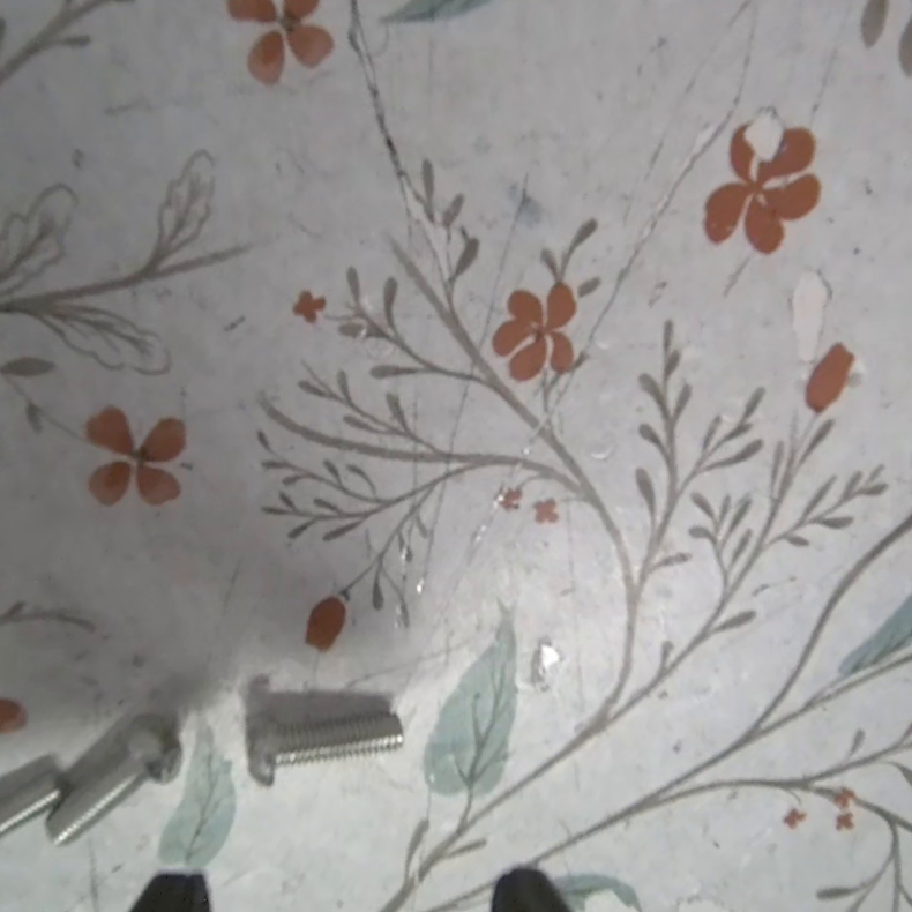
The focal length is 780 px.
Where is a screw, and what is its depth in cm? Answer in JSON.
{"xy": [351, 735], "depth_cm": 11.8}
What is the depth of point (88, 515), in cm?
10.6
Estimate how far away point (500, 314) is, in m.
0.107
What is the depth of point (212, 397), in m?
0.104
